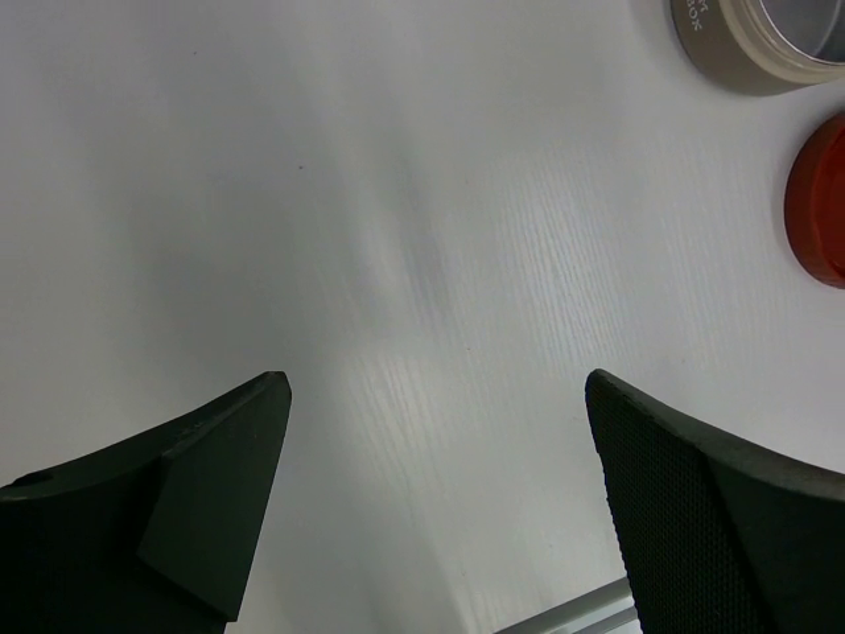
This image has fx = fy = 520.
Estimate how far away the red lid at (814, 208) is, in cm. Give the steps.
Actual size ≈ 8.6 cm
Endpoints: (814, 134), (814, 276)
Size in the image = 276 - 134 = 142 px
Distance from the camera = focal length · actual size / size in the image = 520 · 8.6 / 142 = 31.5 cm
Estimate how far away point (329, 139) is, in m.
0.258
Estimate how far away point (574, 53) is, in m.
0.275
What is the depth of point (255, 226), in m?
0.257
